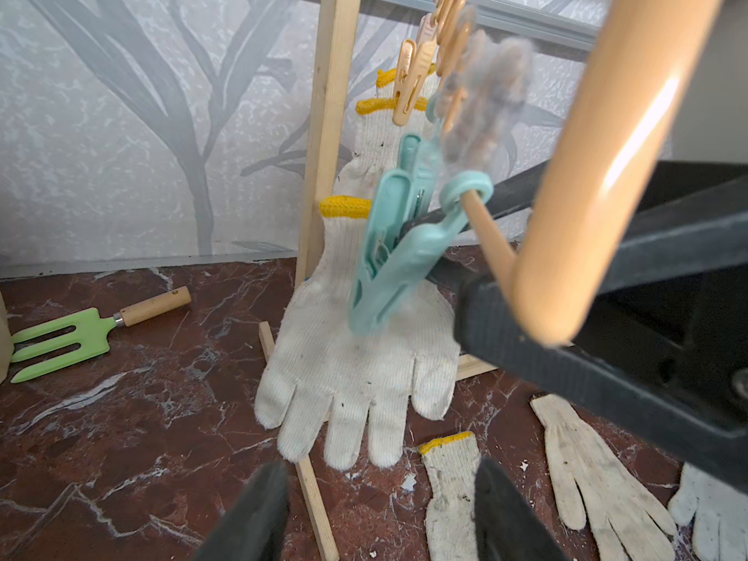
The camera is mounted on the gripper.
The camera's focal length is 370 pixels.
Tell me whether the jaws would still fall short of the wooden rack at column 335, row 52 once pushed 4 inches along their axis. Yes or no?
yes
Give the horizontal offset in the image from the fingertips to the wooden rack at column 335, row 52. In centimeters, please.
2.1 centimeters left
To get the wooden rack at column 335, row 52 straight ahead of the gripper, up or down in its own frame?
up
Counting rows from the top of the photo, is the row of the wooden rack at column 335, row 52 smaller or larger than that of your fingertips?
smaller
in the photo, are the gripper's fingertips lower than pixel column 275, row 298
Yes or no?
yes
